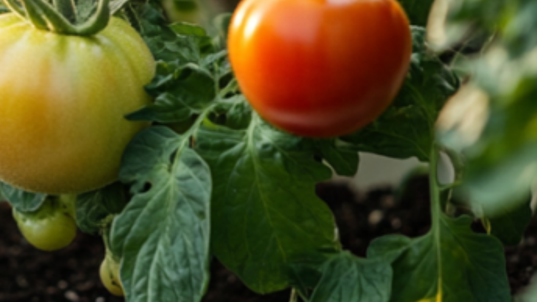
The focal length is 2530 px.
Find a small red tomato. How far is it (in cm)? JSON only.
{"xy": [319, 57], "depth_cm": 81.1}
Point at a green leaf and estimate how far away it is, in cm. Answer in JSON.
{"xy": [163, 233], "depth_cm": 88.1}
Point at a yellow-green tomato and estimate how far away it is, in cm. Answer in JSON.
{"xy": [47, 102], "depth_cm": 86.2}
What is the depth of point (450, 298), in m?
0.880
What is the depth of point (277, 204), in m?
0.895
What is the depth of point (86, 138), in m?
0.873
